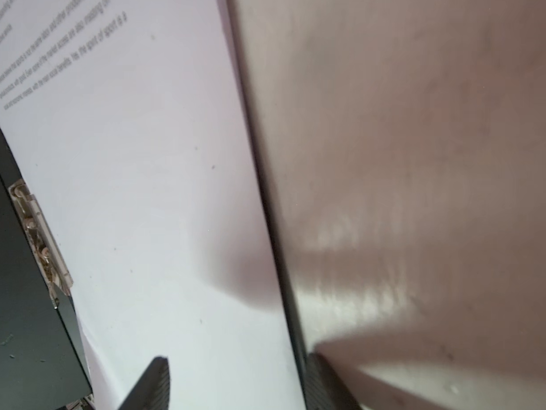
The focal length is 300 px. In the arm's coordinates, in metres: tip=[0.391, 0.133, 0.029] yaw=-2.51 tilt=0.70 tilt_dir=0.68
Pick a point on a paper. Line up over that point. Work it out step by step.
Paper: at (124, 145)
Spot straight below the gripper: (262, 335)
Offset right in the image ~ -0.064 m
Offset up in the image ~ 0.053 m
Image right, in the arm's axes = (cos(yaw), sin(yaw)) = (cos(-2.51), sin(-2.51)) = (-0.807, -0.590)
Image up, in the arm's axes = (-sin(yaw), cos(yaw)) = (0.590, -0.807)
Move = offset right * image right + offset up * image up = -0.064 * (-0.807, -0.590) + 0.053 * (0.590, -0.807) = (0.083, -0.005) m
Target = tip + move = (0.391, 0.133) + (0.083, -0.005) = (0.474, 0.128) m
Distance to move = sqrt(0.083**2 + (-0.005)**2) = 0.083 m
Lined up before the move (within 0.02 m)? 0.083 >= 0.02, so no
